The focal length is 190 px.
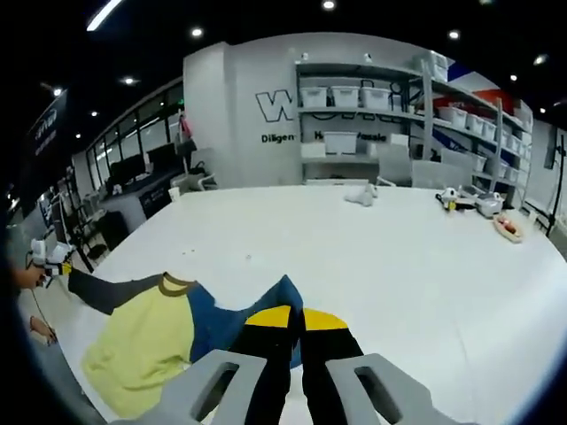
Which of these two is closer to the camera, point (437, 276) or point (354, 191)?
point (437, 276)

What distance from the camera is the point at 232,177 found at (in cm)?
247.8

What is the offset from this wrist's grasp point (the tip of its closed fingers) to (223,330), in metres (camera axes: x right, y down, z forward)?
(-0.145, 0.153, 0.169)

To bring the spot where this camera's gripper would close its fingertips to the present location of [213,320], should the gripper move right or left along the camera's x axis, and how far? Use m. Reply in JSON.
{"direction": "left", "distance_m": 0.175}

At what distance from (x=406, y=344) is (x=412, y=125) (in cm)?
276.0

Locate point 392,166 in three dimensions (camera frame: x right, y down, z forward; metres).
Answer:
(1.011, -0.557, 1.664)

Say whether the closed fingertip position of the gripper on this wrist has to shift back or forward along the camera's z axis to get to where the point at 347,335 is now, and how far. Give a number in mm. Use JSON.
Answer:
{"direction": "back", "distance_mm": 53}

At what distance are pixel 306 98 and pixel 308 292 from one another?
6.318 ft

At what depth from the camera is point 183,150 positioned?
2.153 m

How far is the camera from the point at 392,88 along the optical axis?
1.827m

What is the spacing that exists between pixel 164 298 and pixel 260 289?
0.252m

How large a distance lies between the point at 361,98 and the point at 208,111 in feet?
6.365

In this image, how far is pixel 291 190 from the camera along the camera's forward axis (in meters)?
0.934

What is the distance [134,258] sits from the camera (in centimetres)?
50.4

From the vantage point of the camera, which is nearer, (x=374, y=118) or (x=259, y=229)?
(x=259, y=229)

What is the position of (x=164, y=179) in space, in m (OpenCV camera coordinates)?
(-1.728, -0.566, 2.034)

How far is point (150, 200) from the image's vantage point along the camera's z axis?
72.09 inches

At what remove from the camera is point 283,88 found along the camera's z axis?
80.78 inches

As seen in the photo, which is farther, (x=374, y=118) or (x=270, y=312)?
(x=374, y=118)

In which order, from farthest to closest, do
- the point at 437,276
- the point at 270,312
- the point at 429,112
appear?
the point at 429,112, the point at 437,276, the point at 270,312

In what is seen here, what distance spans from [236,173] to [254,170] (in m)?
0.284

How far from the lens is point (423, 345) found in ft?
0.726

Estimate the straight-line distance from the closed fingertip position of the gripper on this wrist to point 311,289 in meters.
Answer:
0.280

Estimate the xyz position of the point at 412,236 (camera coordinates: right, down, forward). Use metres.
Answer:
(0.379, 0.049, 0.513)

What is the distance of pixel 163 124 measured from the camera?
2.755m

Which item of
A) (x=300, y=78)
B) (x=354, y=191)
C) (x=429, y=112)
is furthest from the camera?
(x=300, y=78)

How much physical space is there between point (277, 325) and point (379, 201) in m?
0.793
